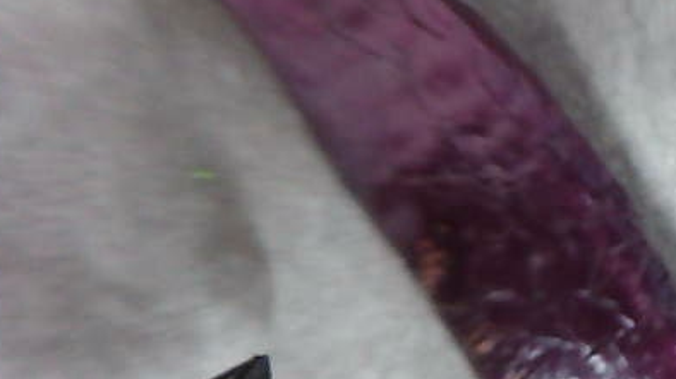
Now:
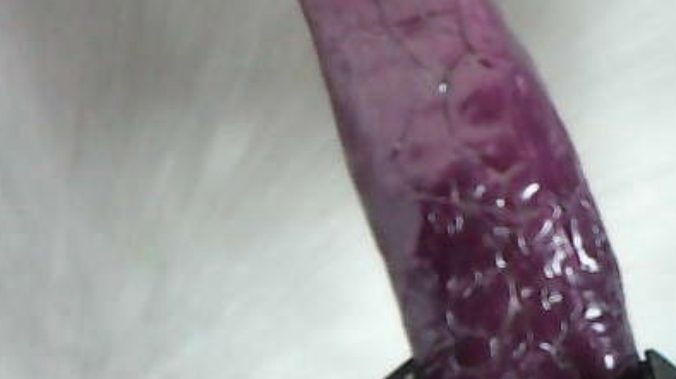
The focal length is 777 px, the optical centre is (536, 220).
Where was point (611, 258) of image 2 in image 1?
moved
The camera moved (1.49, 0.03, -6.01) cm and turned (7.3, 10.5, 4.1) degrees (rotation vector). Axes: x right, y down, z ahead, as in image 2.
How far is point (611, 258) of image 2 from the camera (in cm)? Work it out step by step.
In image 1: it moved, so can't triangulate
Depth: about 11.6 cm
